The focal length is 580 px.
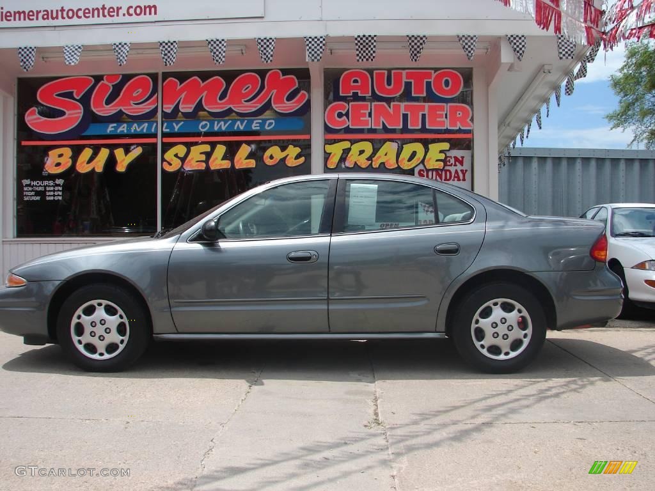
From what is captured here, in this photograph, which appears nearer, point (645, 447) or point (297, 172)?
point (645, 447)

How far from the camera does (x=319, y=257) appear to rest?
475cm

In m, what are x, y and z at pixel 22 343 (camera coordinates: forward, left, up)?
(6.12, 3.20, -1.03)

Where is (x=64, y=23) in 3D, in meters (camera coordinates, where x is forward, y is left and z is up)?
(7.84, 3.52, 2.98)

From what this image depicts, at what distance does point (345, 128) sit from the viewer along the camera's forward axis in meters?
8.62

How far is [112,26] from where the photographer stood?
776 cm

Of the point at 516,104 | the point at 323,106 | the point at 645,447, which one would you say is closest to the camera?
the point at 645,447

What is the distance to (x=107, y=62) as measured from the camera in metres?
8.72

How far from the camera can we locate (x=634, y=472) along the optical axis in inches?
124

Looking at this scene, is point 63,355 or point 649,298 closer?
point 63,355

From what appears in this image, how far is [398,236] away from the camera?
4809mm

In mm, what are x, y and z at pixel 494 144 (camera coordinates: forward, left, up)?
(8555, -2451, 1476)

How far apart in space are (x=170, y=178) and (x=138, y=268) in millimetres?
4240

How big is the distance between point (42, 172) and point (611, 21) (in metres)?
7.90

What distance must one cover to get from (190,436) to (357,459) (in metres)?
1.08

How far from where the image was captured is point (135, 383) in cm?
473

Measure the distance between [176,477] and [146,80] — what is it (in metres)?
7.08

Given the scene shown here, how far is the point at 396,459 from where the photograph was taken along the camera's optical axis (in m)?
3.30

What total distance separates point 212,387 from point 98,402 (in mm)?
846

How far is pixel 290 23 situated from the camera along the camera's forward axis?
757 centimetres

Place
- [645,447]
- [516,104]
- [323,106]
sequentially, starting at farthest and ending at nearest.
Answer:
[516,104], [323,106], [645,447]

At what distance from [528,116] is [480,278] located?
8940 mm

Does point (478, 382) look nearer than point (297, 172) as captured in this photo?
Yes
